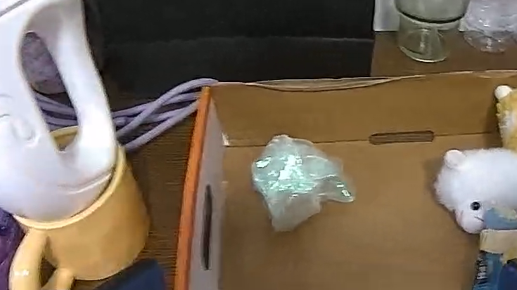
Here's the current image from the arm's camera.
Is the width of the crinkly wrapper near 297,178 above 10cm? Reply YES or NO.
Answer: NO
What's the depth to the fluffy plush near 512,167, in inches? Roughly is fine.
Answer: approximately 15in
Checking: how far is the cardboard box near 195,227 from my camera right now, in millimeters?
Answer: approximately 325mm
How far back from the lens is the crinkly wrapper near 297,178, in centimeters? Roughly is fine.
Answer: approximately 37cm
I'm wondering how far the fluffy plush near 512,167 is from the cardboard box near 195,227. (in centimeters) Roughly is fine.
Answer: approximately 23cm
